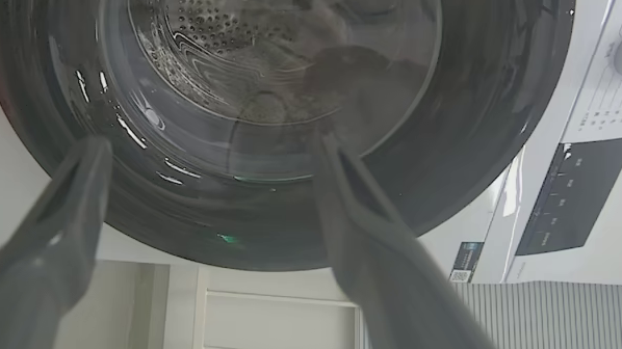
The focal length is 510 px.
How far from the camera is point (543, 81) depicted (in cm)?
44.9

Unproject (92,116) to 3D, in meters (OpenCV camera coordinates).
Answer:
(-0.212, -0.055, 0.468)

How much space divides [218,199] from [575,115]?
35.9 centimetres

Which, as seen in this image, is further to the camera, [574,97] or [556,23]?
[574,97]

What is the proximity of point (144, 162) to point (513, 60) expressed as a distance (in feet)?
1.159

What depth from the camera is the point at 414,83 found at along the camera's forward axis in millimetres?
482

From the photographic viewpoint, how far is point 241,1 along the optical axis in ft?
1.532

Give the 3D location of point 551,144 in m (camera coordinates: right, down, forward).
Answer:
(0.235, -0.031, 0.543)

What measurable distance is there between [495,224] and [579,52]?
0.679 ft

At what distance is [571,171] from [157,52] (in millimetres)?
446

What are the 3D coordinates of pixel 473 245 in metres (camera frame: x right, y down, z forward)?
(0.179, 0.078, 0.619)

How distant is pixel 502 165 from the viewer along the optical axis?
1.617 feet

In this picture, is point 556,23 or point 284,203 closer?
point 556,23

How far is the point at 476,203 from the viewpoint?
0.579 metres

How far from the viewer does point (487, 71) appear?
1.488ft

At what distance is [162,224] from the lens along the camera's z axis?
53.6 cm

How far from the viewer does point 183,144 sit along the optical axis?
0.539m

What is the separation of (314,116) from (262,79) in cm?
6.6

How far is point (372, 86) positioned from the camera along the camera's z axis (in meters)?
0.497

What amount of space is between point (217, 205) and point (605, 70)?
391mm
